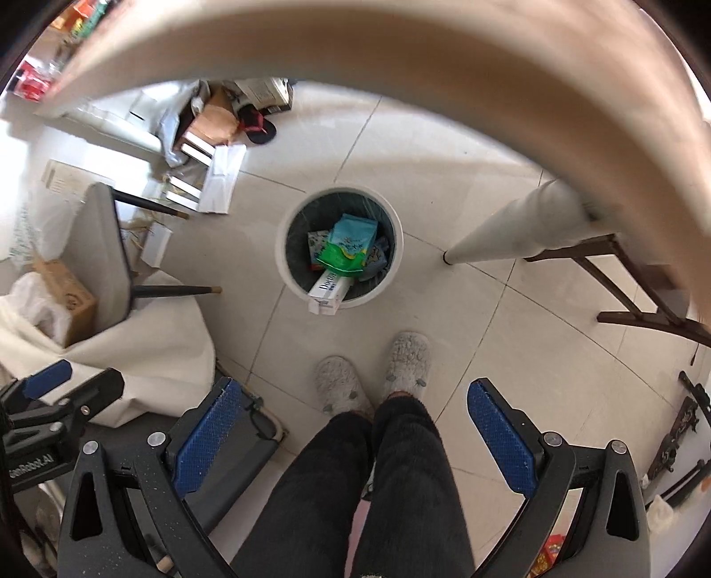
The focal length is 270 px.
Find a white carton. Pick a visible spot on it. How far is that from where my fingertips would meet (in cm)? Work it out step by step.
Where the fingertips would meet: at (355, 377), depth ≈ 12.9 cm
White carton: at (327, 295), depth ≈ 46.5 cm
Ahead = object depth − fingertip depth = 46.5 − 12.9 = 33.6 cm
Right of the fingertips ≈ -4.6 cm
Down from the fingertips ≈ -4.7 cm
Distance = √(ahead² + right² + down²) = √(33.6² + (-4.6)² + (-4.7)²) = 34.2 cm
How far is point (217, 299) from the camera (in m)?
0.840
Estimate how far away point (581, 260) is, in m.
0.472
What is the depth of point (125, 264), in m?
0.445
